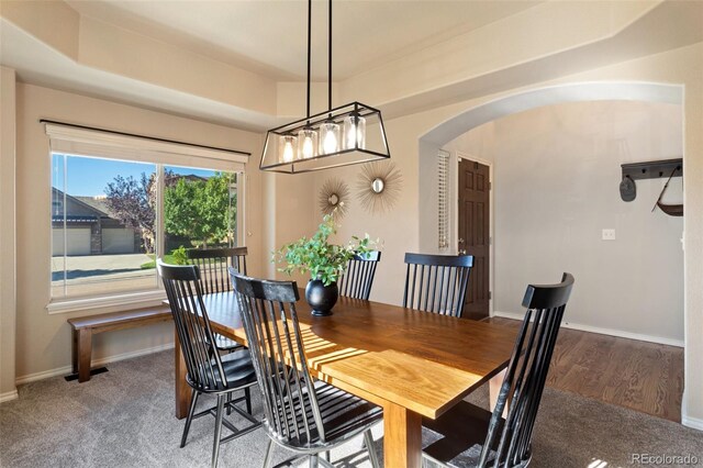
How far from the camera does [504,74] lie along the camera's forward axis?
8.82 feet

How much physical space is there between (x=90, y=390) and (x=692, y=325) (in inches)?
165

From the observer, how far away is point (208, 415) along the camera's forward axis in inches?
95.0

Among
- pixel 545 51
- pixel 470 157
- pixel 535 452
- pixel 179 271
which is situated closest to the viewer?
pixel 179 271

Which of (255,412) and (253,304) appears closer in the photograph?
(253,304)

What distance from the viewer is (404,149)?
377cm

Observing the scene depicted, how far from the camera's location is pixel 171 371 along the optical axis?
3135 millimetres

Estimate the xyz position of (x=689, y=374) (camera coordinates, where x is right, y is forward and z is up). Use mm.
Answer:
(2112, 2285, -876)

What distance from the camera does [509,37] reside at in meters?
2.58

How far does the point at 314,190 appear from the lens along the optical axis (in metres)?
4.67

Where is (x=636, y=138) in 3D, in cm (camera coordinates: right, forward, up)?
(314, 403, 105)

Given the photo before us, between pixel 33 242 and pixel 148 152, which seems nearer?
pixel 33 242

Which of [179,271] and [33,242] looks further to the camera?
[33,242]

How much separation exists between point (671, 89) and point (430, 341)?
2.39 m

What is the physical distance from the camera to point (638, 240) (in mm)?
4023

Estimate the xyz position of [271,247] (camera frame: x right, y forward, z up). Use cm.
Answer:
(-94, 433, -16)

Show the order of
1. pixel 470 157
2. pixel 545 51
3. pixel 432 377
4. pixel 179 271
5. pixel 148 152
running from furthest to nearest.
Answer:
1. pixel 470 157
2. pixel 148 152
3. pixel 545 51
4. pixel 179 271
5. pixel 432 377

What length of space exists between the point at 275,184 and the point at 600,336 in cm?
411

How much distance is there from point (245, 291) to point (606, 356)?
3697mm

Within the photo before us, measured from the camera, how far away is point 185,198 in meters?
3.90

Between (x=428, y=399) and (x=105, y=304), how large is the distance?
338 cm

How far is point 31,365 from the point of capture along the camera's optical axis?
2.94 m

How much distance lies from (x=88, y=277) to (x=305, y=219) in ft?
7.54
